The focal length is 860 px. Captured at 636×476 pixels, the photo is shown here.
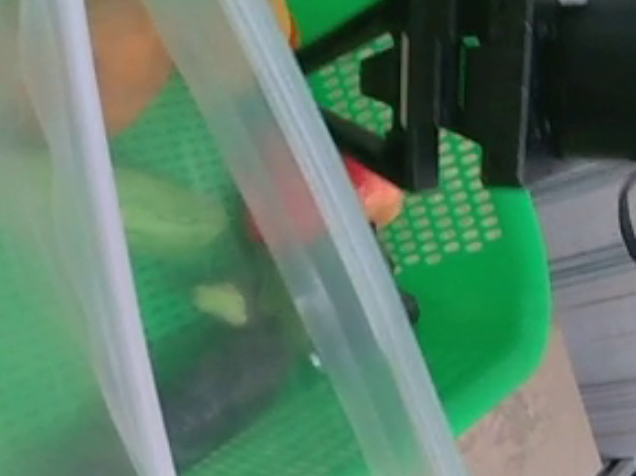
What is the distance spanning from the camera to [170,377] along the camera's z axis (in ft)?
1.194

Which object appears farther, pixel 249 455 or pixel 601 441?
pixel 601 441

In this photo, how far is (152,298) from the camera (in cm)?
37.5

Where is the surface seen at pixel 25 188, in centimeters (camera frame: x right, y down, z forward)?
(-12.2, -2.1, 35.0)

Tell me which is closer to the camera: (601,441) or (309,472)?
(309,472)

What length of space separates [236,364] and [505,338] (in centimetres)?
15.7

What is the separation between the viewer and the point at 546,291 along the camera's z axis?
487mm

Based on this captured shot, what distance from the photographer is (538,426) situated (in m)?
0.661

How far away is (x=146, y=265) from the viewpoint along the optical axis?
371 millimetres

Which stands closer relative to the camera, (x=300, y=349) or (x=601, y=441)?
(x=300, y=349)

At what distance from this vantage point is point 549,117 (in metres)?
0.297

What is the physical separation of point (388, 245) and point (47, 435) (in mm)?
254

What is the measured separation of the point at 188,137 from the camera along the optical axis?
0.414m

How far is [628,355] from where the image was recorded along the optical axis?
769 mm

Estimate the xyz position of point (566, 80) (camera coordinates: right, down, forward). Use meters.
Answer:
(0.077, -0.049, 0.291)

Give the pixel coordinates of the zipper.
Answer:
(102,272)

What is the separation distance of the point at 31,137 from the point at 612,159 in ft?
0.735

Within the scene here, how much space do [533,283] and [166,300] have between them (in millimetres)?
213
